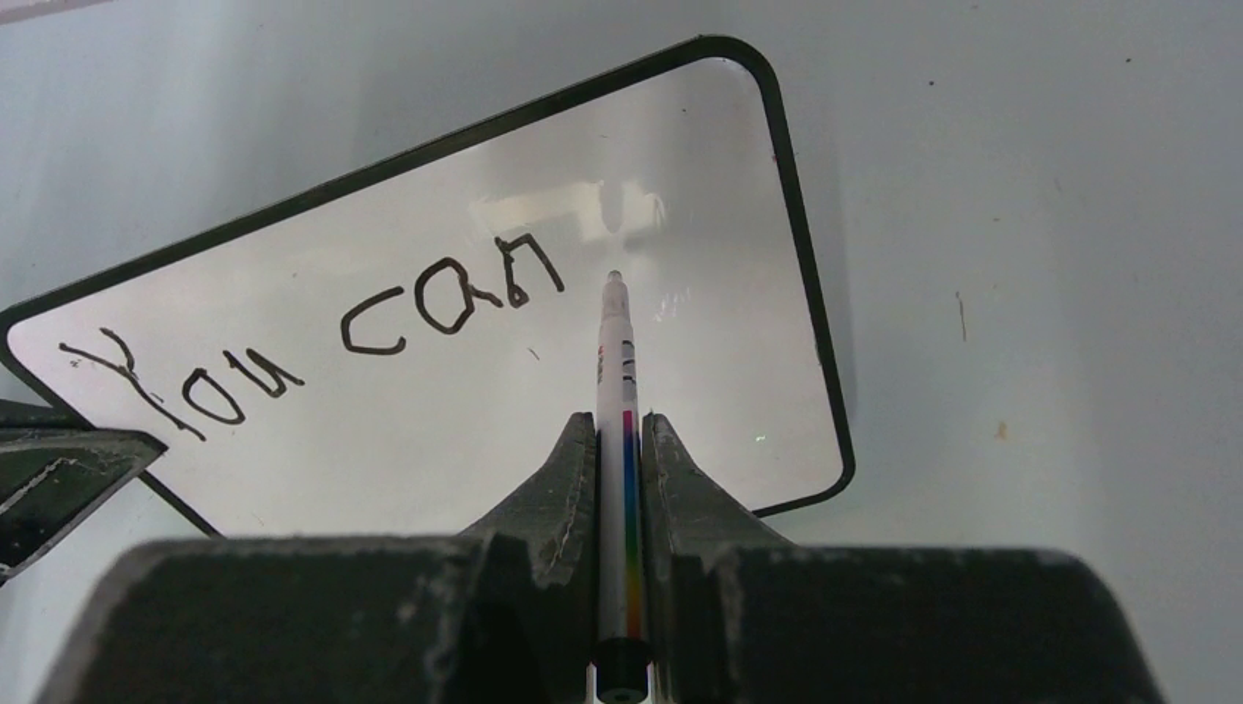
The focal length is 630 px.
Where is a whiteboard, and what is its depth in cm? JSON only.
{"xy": [343, 345], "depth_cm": 23.5}
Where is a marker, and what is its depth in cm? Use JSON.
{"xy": [623, 653], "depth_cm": 8.5}
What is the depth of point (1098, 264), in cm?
29.7
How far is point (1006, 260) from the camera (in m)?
0.308
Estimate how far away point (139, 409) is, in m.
0.250
